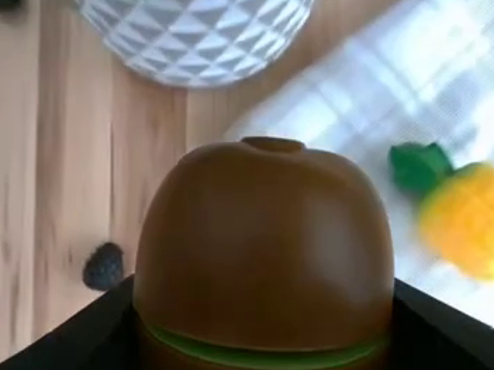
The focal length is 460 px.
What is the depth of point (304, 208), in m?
0.078
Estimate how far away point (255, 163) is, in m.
0.082
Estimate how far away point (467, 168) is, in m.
0.211
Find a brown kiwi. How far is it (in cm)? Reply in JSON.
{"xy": [262, 293], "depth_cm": 7.5}
